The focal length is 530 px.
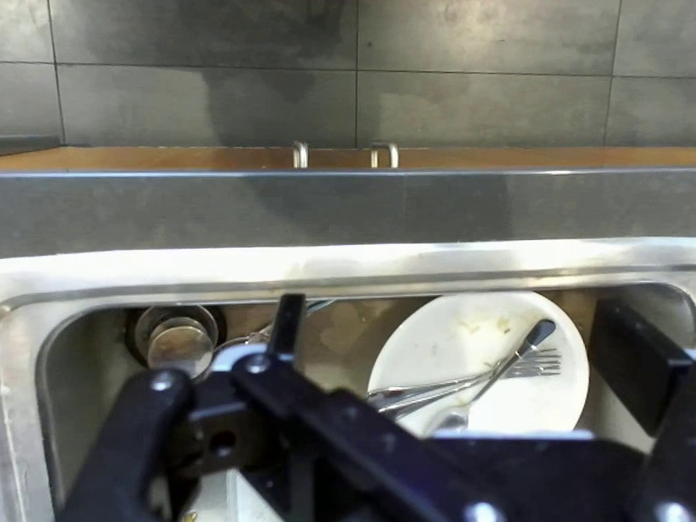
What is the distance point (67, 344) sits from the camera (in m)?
0.370

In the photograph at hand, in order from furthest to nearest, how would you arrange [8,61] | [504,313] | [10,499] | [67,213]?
[8,61] → [504,313] → [10,499] → [67,213]

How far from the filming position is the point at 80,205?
31.2 cm

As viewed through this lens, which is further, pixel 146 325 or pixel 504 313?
pixel 504 313

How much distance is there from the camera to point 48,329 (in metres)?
0.325

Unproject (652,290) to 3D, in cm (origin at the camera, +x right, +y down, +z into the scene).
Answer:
(23.9, 2.3, 41.5)

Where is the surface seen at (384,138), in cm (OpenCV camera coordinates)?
(8.3, -27.6, 120.0)

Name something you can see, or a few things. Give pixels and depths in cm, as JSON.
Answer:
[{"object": "white plate", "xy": [483, 320], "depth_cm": 50.4}]

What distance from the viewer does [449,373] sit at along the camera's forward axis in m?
0.517

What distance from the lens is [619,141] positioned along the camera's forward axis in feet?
4.191

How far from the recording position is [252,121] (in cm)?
115.0

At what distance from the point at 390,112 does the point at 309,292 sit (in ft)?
3.026

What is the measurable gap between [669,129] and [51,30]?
1.392 metres

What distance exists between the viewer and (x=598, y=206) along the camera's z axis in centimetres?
36.0

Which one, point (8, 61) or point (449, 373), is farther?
point (8, 61)

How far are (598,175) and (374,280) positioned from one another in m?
0.166

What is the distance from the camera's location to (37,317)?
321 mm

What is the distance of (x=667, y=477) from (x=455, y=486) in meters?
0.031
